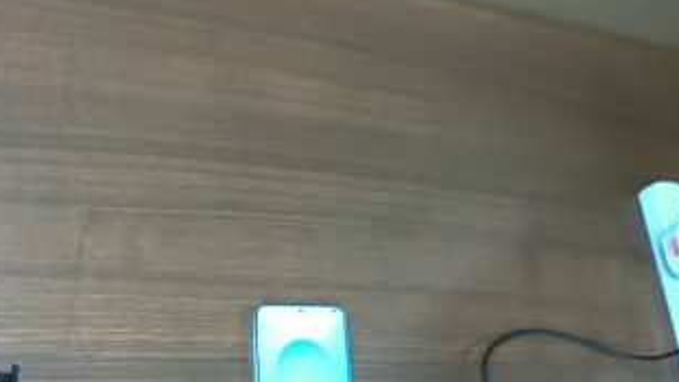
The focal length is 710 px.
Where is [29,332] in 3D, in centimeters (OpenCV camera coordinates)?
(-19.7, 9.0, 46.4)

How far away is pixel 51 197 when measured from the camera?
50.7 centimetres

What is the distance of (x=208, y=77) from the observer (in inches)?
23.56

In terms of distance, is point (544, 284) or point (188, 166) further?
point (544, 284)

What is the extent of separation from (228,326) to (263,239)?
2.93 inches

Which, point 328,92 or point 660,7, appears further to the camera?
point 660,7

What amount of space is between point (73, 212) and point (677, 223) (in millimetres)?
533

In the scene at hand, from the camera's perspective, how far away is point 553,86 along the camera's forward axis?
752mm

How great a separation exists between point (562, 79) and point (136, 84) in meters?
0.45

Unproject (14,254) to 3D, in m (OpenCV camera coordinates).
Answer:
(-0.216, 0.042, 0.483)

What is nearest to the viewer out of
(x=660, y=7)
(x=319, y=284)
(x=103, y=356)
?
(x=103, y=356)

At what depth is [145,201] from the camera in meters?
0.53

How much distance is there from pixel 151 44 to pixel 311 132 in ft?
0.50

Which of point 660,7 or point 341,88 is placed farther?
point 660,7

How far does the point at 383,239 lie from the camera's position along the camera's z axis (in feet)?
1.93

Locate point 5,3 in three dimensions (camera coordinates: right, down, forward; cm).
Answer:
(-26.2, -14.8, 56.2)

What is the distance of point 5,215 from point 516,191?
432mm

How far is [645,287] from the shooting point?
0.67 m

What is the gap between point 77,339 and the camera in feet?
1.55

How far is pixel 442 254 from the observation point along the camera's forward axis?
1.983 feet

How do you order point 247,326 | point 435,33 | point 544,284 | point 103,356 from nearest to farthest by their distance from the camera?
point 103,356 < point 247,326 < point 544,284 < point 435,33

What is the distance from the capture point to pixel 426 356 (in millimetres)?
556

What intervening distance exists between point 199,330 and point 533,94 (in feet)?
1.41
